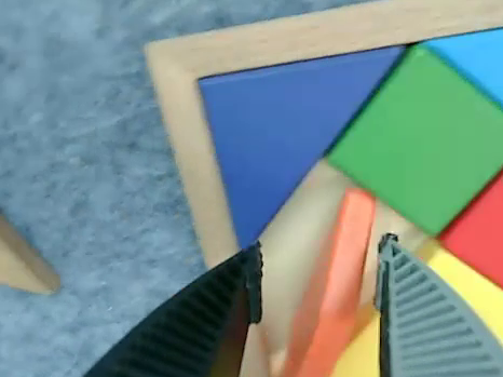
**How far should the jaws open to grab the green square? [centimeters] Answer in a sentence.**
The green square has a width of 3.5 cm.

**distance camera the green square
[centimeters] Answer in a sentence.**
The distance from the camera to the green square is 11.7 cm.

